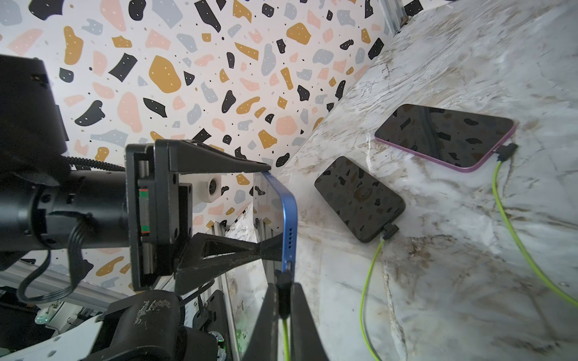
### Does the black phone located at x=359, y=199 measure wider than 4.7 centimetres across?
yes

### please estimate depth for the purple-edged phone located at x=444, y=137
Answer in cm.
25.1 centimetres

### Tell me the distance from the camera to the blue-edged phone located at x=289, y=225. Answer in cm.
9.8 centimetres

